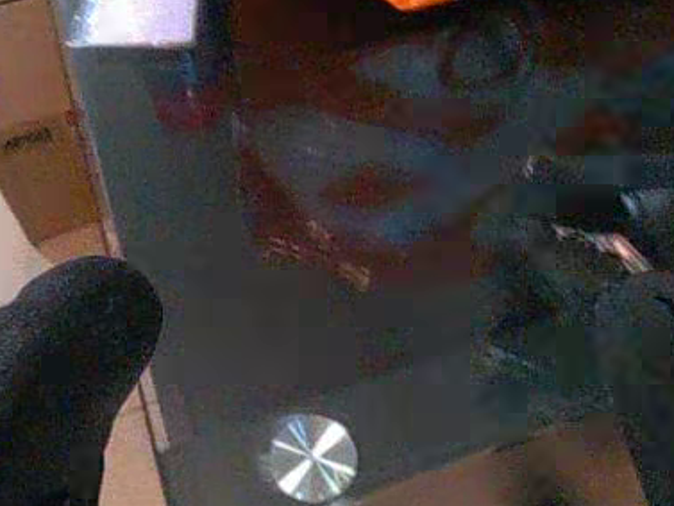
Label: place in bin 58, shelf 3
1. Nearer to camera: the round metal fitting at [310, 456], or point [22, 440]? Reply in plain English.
Point [22, 440] is closer to the camera.
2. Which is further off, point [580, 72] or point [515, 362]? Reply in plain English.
That would be point [580, 72].
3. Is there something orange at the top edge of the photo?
Yes, a bit of orange.
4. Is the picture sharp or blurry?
Blurry
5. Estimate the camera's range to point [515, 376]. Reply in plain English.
The depth is 25.8 centimeters.
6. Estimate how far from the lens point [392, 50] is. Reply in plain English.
It's 34.2 centimeters away.
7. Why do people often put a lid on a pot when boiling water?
A lid keeps the heat in, so the water boils sooner.
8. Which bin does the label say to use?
Bin 58
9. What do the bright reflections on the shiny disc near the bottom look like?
Rays spreading from the centre
